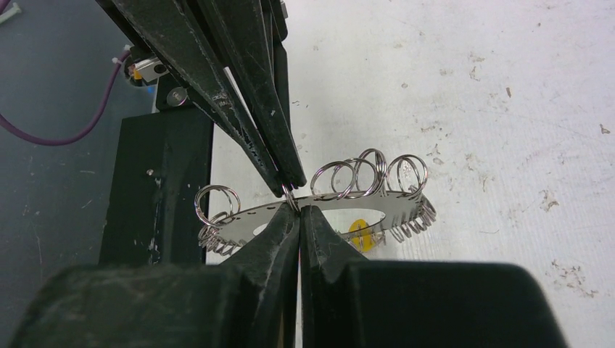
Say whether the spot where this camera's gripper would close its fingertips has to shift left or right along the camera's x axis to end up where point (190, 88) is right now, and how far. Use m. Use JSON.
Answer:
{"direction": "left", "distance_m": 0.053}

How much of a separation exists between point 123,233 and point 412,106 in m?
0.370

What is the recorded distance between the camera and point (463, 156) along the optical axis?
0.327 meters

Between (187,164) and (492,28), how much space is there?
15.90 inches

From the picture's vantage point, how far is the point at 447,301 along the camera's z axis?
0.032 metres

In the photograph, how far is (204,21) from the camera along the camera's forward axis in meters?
0.106

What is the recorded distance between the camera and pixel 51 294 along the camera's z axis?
0.032 m

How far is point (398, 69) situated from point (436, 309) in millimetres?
386

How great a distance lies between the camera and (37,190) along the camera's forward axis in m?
0.425

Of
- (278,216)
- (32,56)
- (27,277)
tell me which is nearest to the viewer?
(278,216)

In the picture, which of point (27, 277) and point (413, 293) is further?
point (27, 277)

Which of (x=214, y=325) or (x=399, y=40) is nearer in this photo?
(x=214, y=325)

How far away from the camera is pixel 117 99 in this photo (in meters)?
0.452

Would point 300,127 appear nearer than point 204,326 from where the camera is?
No

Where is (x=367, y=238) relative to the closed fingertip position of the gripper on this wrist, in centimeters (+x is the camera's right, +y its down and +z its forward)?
(6.5, 4.6, 16.5)

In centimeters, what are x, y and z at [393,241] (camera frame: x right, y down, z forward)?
(8.8, 6.8, 31.3)

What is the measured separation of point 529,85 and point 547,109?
0.033 m

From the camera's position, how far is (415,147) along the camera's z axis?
13.43 inches

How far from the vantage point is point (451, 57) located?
0.369m

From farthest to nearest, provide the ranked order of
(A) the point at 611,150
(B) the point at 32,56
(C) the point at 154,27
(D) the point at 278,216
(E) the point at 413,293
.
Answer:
(B) the point at 32,56 > (A) the point at 611,150 > (D) the point at 278,216 > (C) the point at 154,27 > (E) the point at 413,293

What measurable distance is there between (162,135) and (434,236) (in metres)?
0.350

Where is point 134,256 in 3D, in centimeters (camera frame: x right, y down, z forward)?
(-19.7, 9.6, 36.1)

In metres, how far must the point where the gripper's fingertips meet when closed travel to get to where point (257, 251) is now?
0.062

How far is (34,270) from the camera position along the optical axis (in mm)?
383

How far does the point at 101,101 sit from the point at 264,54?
0.455 metres

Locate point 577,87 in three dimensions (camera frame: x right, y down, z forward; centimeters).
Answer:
(28.7, -9.1, 32.8)

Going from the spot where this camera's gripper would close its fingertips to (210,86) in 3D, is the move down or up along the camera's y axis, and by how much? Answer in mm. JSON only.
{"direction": "up", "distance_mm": 48}
